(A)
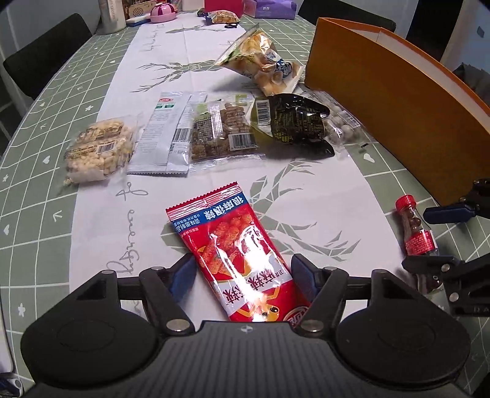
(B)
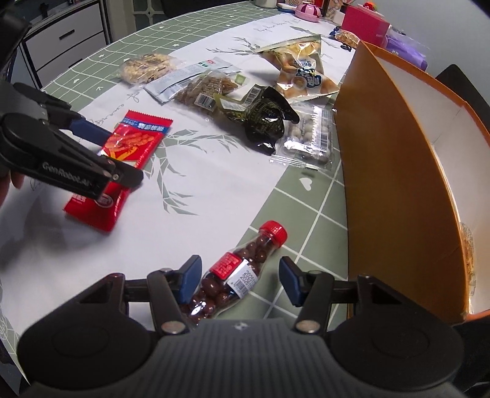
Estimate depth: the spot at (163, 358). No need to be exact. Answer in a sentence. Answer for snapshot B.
Along the camera's viewing axis, the spot at (163, 358) is 41 millimetres out.

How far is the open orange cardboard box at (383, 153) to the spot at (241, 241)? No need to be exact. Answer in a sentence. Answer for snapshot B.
The segment joining the open orange cardboard box at (383, 153) and the spot at (241, 241) has a length of 135 millimetres.

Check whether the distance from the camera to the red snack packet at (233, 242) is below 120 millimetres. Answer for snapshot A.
no

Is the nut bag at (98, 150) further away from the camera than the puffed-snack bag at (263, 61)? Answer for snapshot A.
no

